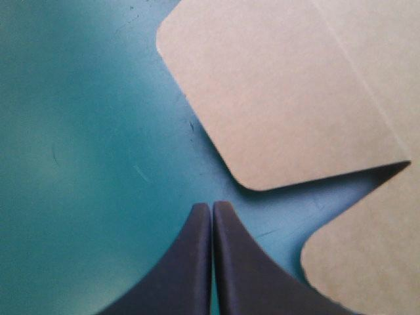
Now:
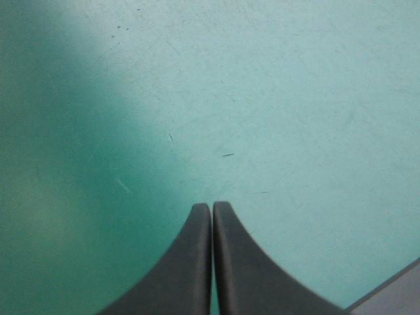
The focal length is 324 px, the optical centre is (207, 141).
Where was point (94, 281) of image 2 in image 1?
[112, 268]
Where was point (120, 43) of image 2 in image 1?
[139, 16]
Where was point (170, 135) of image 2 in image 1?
[190, 123]
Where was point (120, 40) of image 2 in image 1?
[139, 12]
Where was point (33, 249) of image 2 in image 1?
[50, 232]
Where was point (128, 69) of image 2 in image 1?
[147, 46]
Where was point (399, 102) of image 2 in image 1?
out of view
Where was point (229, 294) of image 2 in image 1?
on the gripper
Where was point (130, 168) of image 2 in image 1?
[148, 155]
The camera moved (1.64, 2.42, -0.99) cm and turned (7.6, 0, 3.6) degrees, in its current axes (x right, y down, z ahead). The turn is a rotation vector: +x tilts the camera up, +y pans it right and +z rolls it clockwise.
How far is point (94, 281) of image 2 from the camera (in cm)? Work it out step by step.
Same point in image 1: (112, 268)
Lens distortion: small
With the camera's turn undone = (112, 268) rotated by (-7.6, 0, -3.6) degrees = (116, 327)
Disparity in y = 327 - 281 = 46 px
Pixels from centre = 327 - 141 = 186 px
Depth = (focal length * move down - pixels from centre * move ahead) / disparity = (324 * 2.42 - 186 * (-0.99)) / 46 = (784.08 - (-184.14)) / 46 = 968.22 / 46 = 21.0 cm
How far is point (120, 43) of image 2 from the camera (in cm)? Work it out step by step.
Same point in image 1: (139, 16)
Lens distortion: small
With the camera's turn undone = (139, 16) rotated by (-7.6, 0, -3.6) degrees = (136, 67)
Disparity in y = 67 - 43 = 24 px
Pixels from centre = 67 - 141 = -74 px
Depth = (focal length * move down - pixels from centre * move ahead) / disparity = (324 * 2.42 - (-74) * (-0.99)) / 24 = (784.08 - 73.26) / 24 = 710.82 / 24 = 29.6 cm
